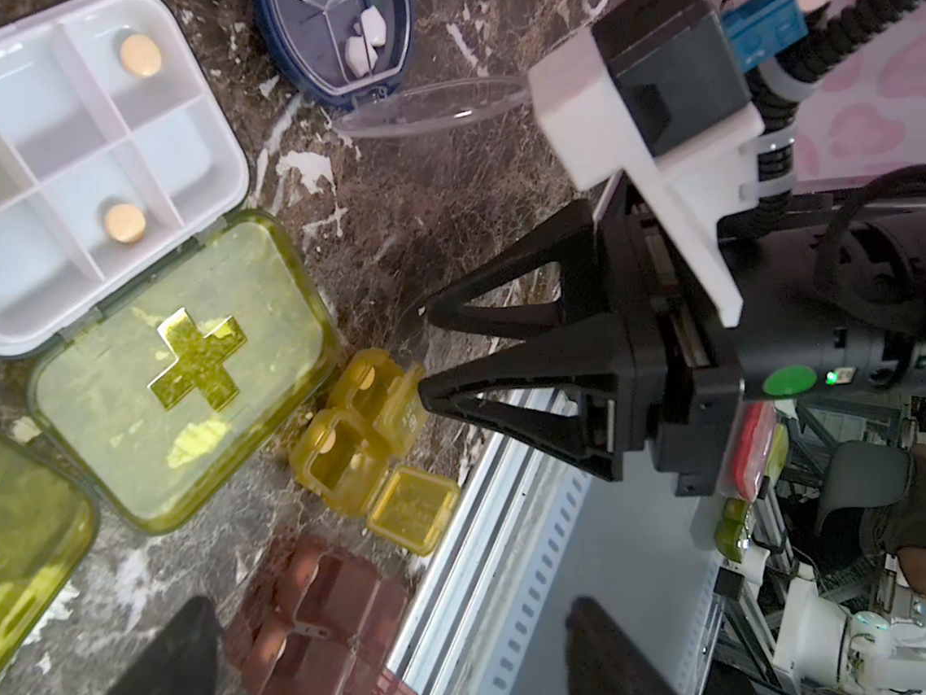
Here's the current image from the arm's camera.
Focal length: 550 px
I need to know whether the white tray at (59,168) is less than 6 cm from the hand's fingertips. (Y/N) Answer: N
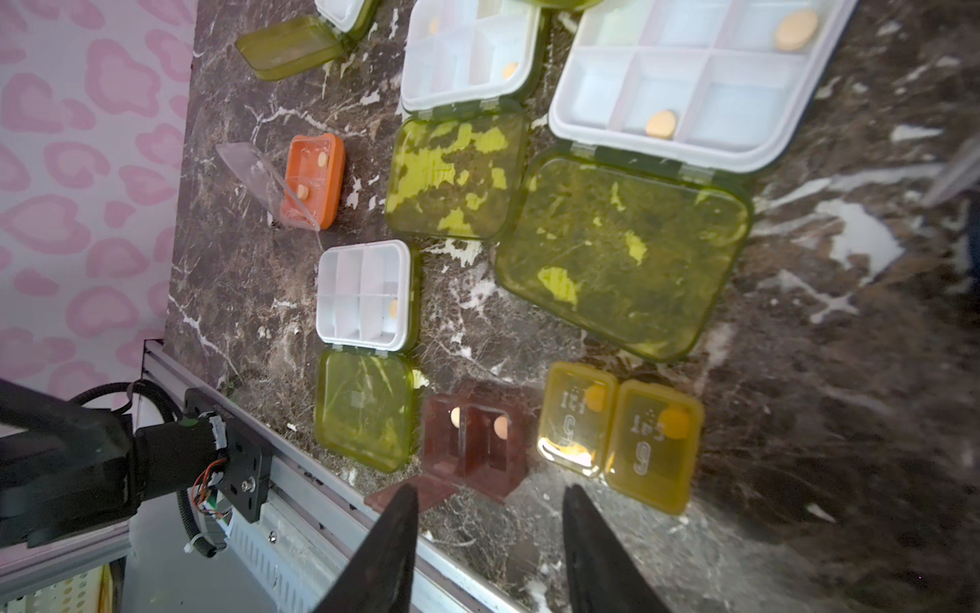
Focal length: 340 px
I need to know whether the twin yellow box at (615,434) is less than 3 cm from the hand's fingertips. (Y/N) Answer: N
